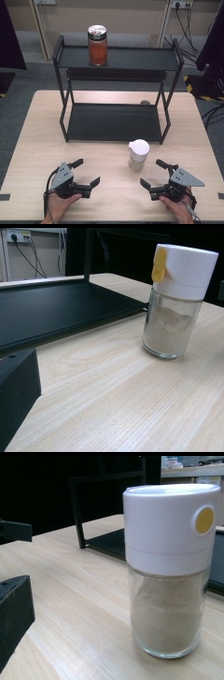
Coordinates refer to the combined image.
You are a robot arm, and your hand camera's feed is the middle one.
| width across the shaker at 175,302 | 5.8 centimetres |
| the shaker at 175,302 estimated length | 12.9 centimetres |
| camera depth of the shaker at 175,302 | 22.1 centimetres |
